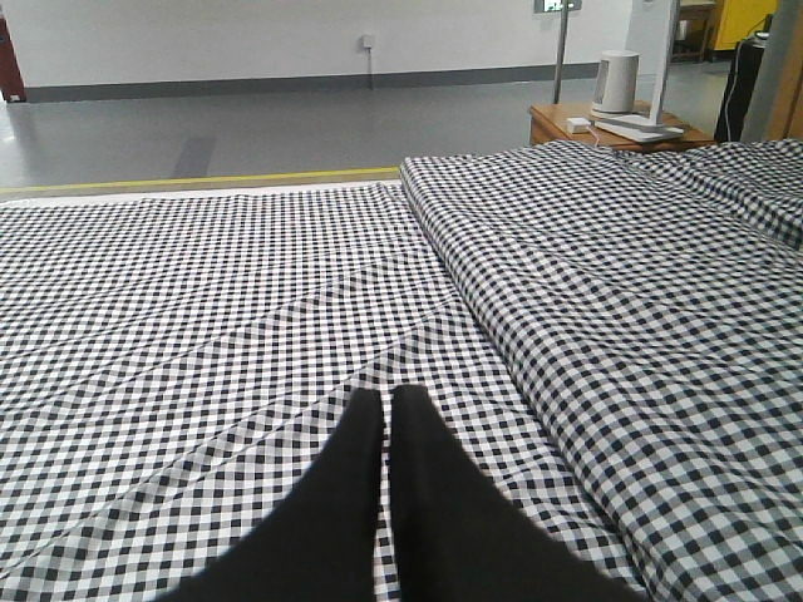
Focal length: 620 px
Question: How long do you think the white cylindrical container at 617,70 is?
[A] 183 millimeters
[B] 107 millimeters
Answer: A

